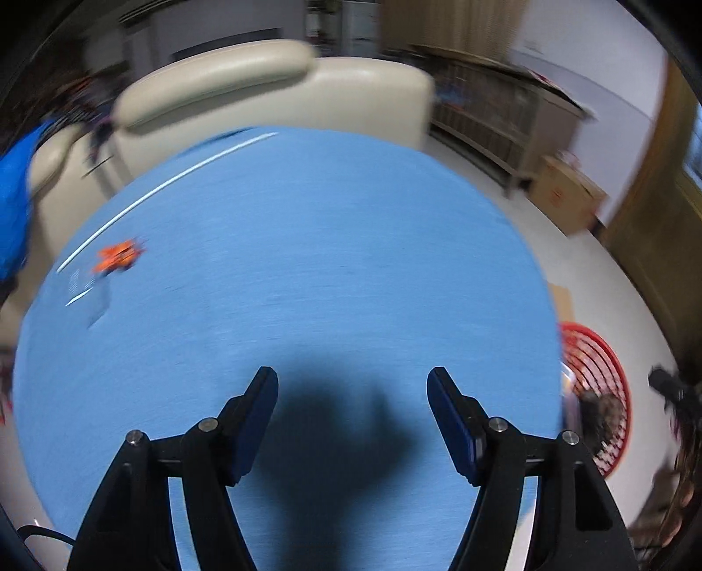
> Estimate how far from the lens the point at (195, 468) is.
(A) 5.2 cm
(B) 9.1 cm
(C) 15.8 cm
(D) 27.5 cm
(A) 5.2 cm
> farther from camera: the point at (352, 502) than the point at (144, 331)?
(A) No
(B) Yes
(A) No
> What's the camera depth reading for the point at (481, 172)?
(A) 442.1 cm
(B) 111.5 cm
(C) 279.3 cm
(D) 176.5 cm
(D) 176.5 cm
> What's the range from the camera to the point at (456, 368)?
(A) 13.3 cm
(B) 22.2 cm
(B) 22.2 cm
